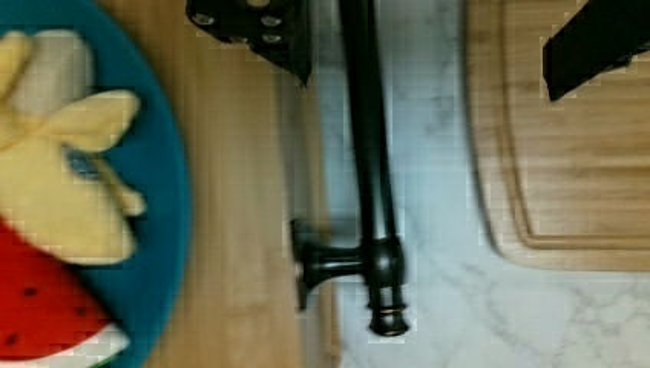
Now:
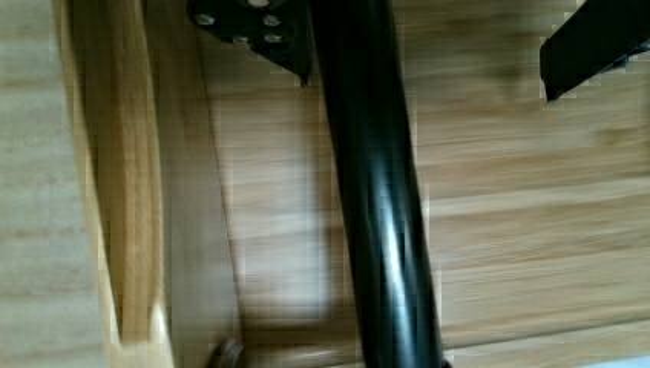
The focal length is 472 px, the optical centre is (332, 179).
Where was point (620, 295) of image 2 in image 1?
out of view
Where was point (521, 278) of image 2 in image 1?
out of view
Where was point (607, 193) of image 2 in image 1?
out of view
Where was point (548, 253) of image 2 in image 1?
out of view
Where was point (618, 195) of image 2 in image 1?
out of view
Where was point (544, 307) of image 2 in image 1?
out of view
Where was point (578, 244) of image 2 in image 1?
out of view
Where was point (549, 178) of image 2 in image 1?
out of view
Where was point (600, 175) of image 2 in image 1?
out of view
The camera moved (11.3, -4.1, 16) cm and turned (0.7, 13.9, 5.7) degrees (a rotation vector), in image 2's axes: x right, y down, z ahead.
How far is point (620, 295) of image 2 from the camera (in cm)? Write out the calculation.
Same point in image 1: out of view, so can't triangulate
Depth by eye ~ 20.6 cm
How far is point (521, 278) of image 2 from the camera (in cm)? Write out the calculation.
Same point in image 1: out of view, so can't triangulate
Depth by eye ~ 20.2 cm
